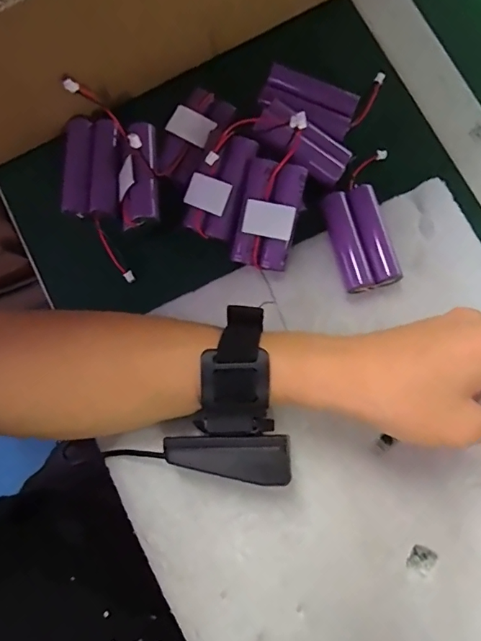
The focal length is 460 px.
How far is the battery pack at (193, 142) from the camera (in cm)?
31.4
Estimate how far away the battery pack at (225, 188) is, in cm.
30.0
